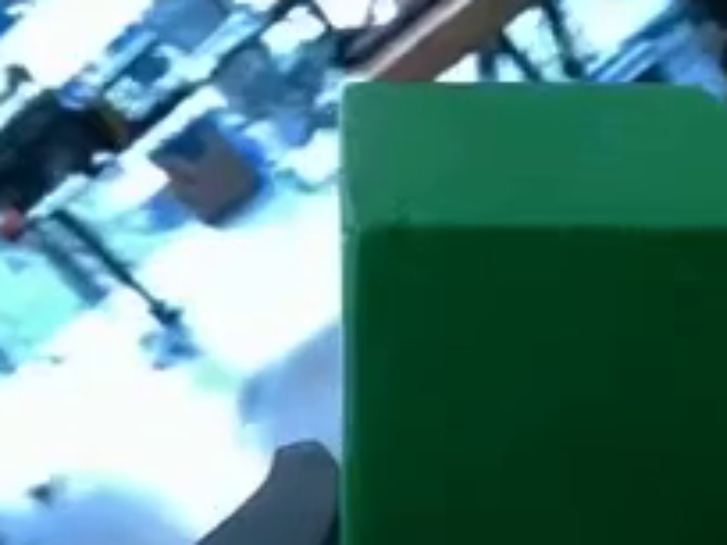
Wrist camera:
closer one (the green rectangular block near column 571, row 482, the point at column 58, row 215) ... The green rectangular block near column 571, row 482.
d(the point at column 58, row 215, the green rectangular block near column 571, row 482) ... 4.36 m.
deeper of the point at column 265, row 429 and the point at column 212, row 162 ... The point at column 212, row 162.
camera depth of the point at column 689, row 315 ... 0.07 m.
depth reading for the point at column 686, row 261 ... 0.07 m.
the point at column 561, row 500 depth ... 0.08 m.
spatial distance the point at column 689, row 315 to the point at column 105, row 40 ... 4.25 m.
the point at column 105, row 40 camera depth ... 4.13 m.
